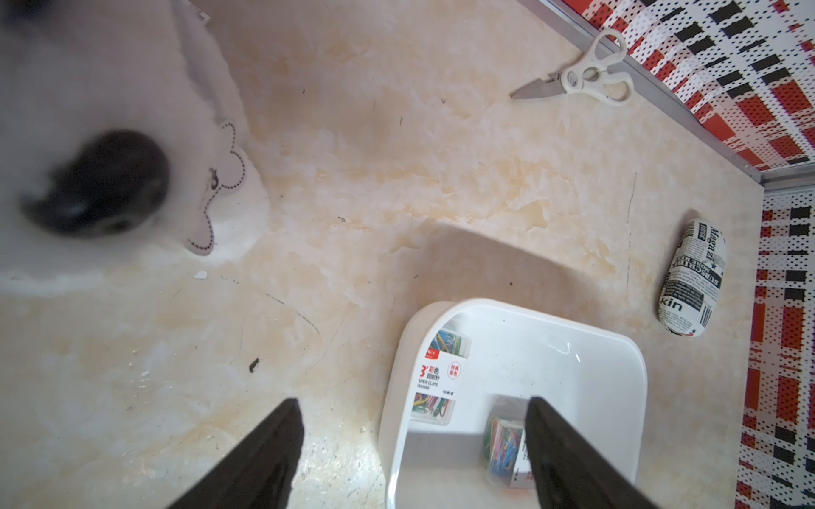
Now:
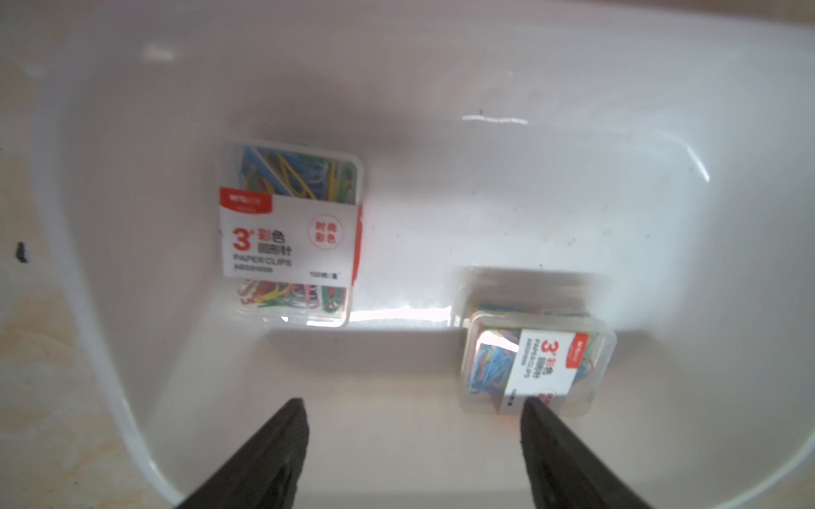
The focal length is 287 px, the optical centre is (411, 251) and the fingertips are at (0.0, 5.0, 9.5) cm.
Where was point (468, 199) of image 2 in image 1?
[496, 358]
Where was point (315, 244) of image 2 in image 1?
[449, 375]
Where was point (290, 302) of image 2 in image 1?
[430, 407]
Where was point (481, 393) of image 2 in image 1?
[498, 474]
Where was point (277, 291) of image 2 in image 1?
[421, 400]
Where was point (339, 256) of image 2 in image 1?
[456, 383]
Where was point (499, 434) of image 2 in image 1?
[510, 502]
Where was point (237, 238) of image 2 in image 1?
[421, 370]
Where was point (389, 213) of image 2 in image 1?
[472, 363]
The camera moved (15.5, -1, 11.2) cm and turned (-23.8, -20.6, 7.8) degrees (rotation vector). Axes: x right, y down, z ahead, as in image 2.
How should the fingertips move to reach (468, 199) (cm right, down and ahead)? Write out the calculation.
In image 1: (496, 358)
Lens distortion: small
Without the rotation = (496, 358) rotated by (23.8, 20.6, -7.8) degrees = (627, 220)
Shift in x = 627 − 468 = 159 px
Pixels from centre = 627 − 411 = 216 px
Depth = (focal length × move right − pixels from centre × move ahead) ÷ shift = (287 × 15.5 − 216 × 11.2) ÷ 159 = (4448.5 − 2419.2) ÷ 159 = 2029.3 ÷ 159 = 12.8 cm
Right of the camera = (x − centre x) × depth ÷ focal length = (468 − 411) × 12.8 ÷ 287 = 2.5 cm
Down from the camera = (y − centre y) × depth ÷ focal length = (199 − 251) × 12.8 ÷ 287 = -2.3 cm
Offset = (right, down, depth) − fingertips = (2.5, -2.3, 12.8) − (0.0, 5.0, 9.5) = (2.5, -7.3, 3.3) cm
Between the fingers? no
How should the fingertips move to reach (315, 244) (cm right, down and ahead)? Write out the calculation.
In image 1: (449, 375)
Lens distortion: small
Without the rotation = (449, 375) rotated by (23.8, 20.6, -7.8) degrees = (567, 241)
Shift in x = 567 − 315 = 252 px
Pixels from centre = 567 − 411 = 156 px
Depth = (focal length × move right − pixels from centre × move ahead) ÷ shift = (287 × 15.5 − 156 × 11.2) ÷ 252 = (4448.5 − 1747.2) ÷ 252 = 2701.3 ÷ 252 = 10.7 cm
Right of the camera = (x − centre x) × depth ÷ focal length = (315 − 411) × 10.7 ÷ 287 = -3.6 cm
Down from the camera = (y − centre y) × depth ÷ focal length = (244 − 251) × 10.7 ÷ 287 = -0.3 cm
Offset = (right, down, depth) − fingertips = (-3.6, -0.3, 10.7) − (0.0, 5.0, 9.5) = (-3.6, -5.3, 1.2) cm
Between the fingers? no
